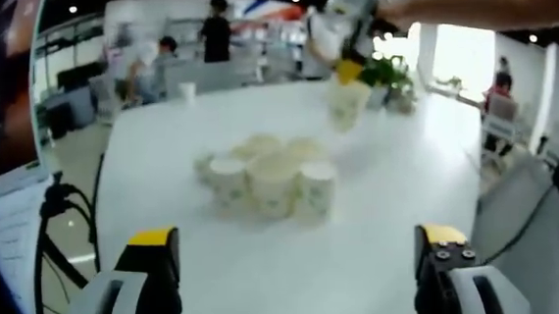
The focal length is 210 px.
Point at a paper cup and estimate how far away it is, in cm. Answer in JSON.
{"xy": [319, 176], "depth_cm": 27.9}
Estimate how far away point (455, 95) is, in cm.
236.9
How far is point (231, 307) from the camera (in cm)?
17.0
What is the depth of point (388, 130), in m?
0.685
